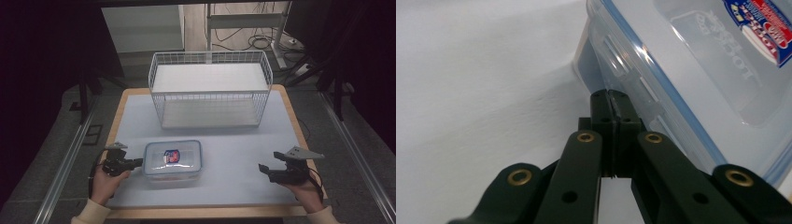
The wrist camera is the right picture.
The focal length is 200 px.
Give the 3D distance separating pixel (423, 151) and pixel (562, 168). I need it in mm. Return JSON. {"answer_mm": 90}
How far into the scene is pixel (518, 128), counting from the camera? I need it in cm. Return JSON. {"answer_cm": 12.5}
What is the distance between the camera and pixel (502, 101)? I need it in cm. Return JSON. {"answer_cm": 12.7}
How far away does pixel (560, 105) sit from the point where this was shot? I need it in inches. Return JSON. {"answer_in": 5.5}
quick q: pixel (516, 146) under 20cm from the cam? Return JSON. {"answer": true}
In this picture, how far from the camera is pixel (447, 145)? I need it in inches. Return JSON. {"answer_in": 4.3}
